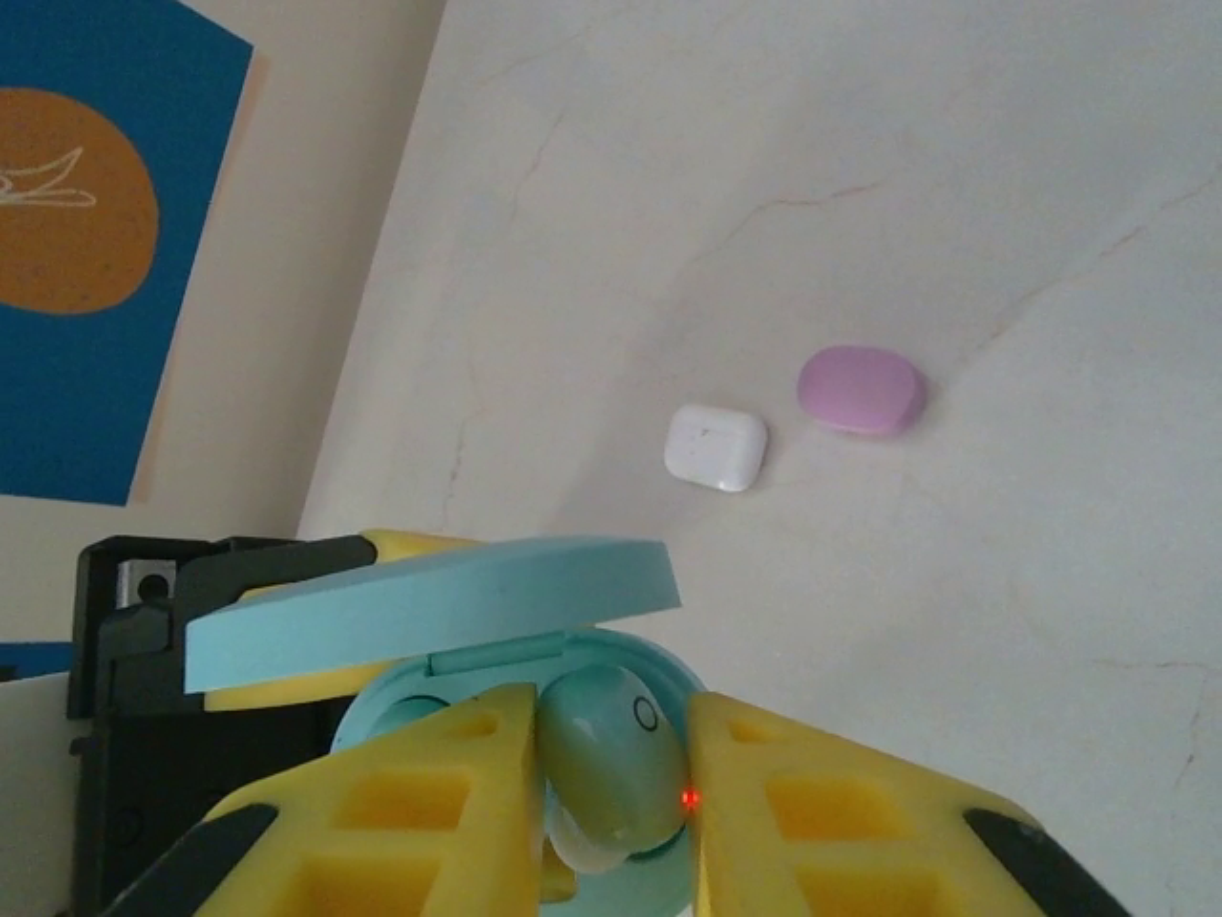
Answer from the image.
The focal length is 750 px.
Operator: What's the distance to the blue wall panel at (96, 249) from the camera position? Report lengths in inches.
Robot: 23.2 inches
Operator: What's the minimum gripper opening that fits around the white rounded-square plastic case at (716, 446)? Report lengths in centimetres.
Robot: 5.8 centimetres
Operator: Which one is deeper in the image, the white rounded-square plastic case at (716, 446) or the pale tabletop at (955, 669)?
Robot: the white rounded-square plastic case
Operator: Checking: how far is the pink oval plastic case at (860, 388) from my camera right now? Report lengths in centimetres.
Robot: 36.1 centimetres
